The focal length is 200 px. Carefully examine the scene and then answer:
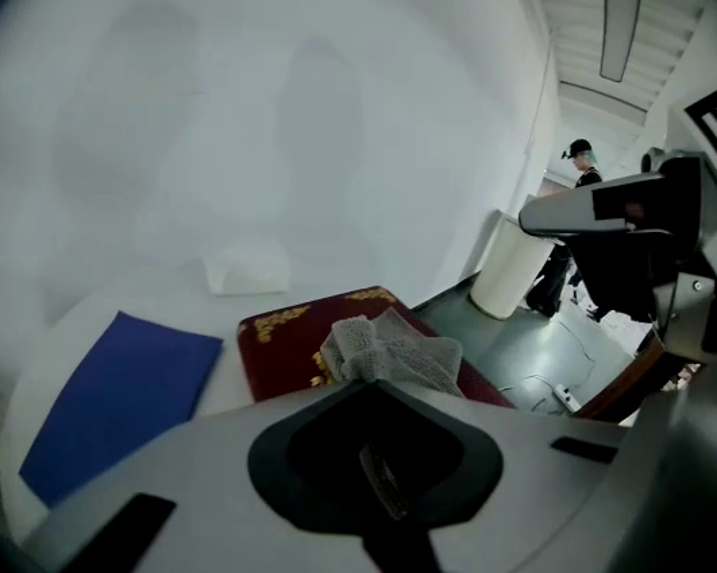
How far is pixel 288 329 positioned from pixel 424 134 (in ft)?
2.29

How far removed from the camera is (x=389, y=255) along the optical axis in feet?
2.53

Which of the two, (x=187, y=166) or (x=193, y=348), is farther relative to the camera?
(x=187, y=166)

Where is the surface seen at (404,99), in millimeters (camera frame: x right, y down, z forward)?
(122, -510, 423)

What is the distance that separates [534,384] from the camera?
999 millimetres

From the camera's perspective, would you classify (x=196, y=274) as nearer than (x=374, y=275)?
Yes

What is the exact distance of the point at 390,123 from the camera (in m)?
0.45

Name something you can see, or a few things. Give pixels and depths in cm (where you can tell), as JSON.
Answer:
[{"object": "crumpled grey cloth", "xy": [390, 352]}, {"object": "blue book", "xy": [120, 397]}, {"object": "small white folded cloth", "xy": [246, 268], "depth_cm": 24.0}]

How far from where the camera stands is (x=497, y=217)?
145.8 cm

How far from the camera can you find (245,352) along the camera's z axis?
0.457ft

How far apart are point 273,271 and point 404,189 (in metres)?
0.54

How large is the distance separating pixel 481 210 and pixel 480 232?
0.760ft

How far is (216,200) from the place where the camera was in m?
0.33

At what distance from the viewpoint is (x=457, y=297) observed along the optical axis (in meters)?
1.55

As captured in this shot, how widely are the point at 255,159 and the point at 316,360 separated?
1.272ft

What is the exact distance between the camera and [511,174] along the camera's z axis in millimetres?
1203

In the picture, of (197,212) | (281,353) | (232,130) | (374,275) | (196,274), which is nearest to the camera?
(281,353)

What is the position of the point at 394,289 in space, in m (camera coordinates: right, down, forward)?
(0.170, 0.013, 0.940)
